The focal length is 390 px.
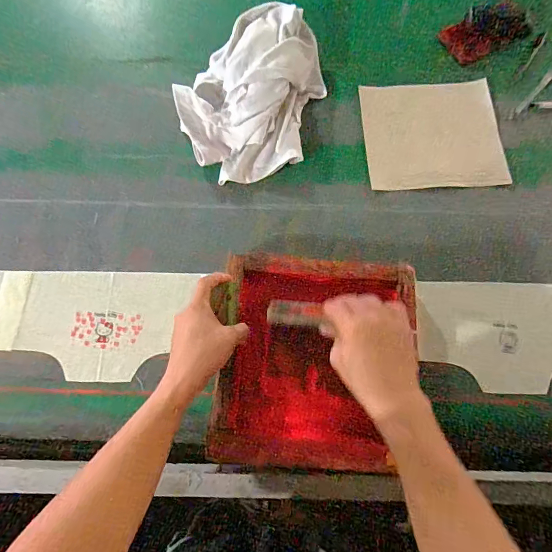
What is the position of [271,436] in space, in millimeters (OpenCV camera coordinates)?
(-6, 207, 508)

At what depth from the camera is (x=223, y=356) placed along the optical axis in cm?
44.6

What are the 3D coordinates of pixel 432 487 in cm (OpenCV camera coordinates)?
(14.7, 19.9, 37.0)

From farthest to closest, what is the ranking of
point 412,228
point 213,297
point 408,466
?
point 412,228, point 213,297, point 408,466

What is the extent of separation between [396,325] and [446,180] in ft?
1.06

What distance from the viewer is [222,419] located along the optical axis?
1.619 feet

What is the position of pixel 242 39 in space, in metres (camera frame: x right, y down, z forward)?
(-0.051, -0.363, 0.599)

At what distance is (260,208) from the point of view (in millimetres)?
603

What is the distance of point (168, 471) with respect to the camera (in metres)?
0.49

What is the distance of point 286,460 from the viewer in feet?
1.66

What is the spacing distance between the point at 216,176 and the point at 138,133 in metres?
0.16

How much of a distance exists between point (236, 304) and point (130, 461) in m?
0.21

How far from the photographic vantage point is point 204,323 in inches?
17.54

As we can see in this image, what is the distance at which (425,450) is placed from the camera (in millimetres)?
378

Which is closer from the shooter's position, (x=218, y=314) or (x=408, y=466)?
(x=408, y=466)

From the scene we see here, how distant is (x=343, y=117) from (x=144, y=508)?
0.61 m

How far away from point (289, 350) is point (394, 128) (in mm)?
398

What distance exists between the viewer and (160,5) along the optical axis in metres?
0.71

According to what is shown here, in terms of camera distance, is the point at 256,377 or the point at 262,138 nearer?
the point at 256,377

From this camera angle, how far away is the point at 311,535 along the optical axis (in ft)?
1.60

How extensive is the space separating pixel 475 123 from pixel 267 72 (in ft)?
1.13

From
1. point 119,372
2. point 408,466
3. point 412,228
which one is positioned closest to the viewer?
point 408,466

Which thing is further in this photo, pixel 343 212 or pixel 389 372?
pixel 343 212
